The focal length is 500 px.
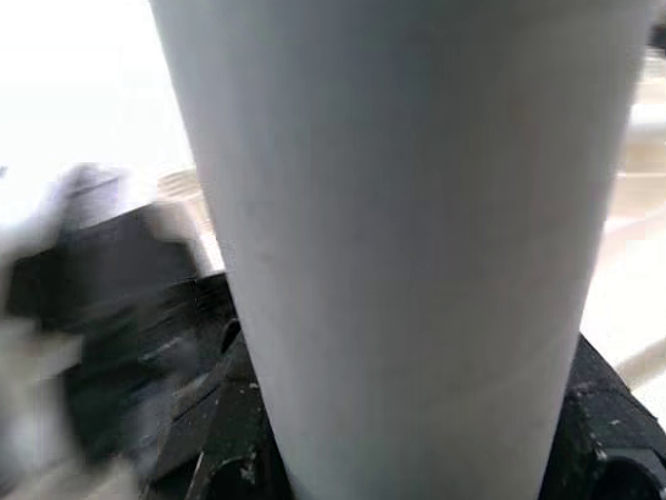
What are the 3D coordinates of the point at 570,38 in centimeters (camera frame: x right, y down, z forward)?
(2.0, -1.8, 4.1)

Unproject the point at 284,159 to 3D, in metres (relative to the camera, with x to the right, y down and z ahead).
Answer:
(-0.004, -0.009, 0.047)

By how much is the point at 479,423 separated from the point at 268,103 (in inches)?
1.52

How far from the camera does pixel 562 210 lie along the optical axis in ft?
0.159

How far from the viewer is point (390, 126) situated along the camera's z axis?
4.4 cm

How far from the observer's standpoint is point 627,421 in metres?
0.059

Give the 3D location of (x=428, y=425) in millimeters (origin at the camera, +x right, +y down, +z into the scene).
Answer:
(10, 18, 51)

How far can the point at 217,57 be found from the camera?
46mm

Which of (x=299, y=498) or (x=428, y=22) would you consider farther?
(x=299, y=498)

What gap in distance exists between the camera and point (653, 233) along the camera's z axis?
0.292 m

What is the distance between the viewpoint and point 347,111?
0.044m

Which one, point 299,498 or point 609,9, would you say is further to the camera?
point 299,498

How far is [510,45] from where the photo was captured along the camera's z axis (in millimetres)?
41

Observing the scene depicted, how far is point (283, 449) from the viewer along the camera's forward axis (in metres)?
0.061

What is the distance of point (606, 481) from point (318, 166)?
0.050m

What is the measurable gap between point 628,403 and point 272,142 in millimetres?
55

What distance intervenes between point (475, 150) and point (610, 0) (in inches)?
0.66

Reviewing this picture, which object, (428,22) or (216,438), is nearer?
(428,22)

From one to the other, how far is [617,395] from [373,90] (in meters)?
0.051

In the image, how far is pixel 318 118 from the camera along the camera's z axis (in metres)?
0.044
